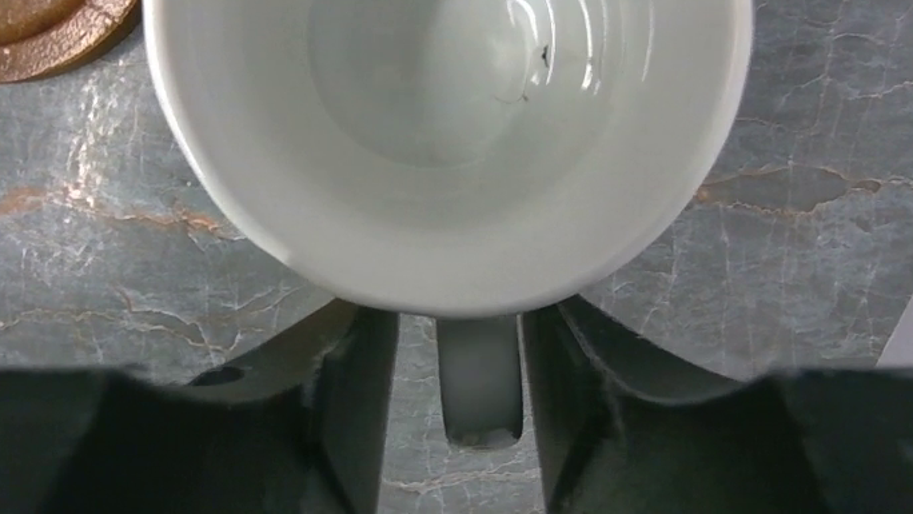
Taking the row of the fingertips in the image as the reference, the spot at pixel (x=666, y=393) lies below it.
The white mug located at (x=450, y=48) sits 0.05 m from the gripper's fingertips.
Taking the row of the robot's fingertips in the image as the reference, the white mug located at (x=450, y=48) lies above it.
